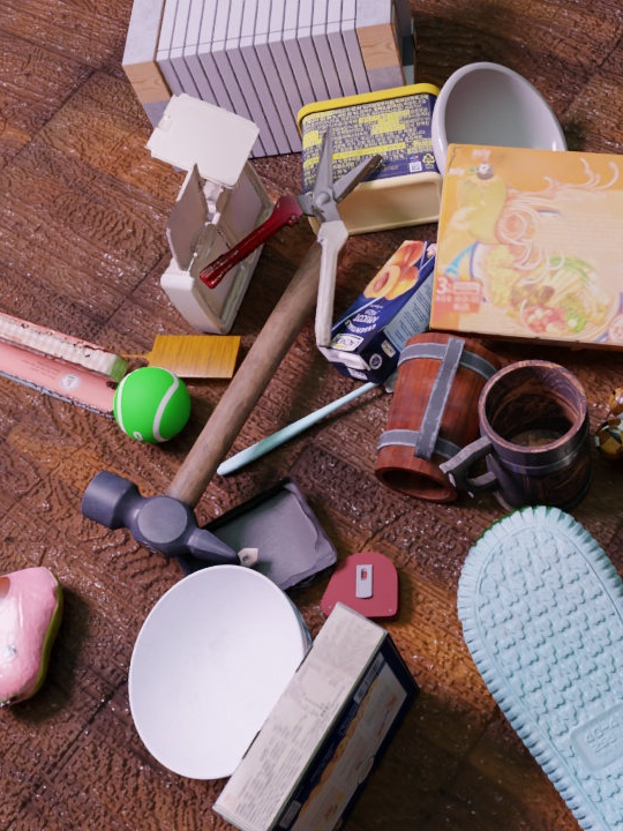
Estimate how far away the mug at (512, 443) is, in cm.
77.5
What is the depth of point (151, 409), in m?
0.869
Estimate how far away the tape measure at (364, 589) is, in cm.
80.2
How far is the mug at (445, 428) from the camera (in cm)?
80.6
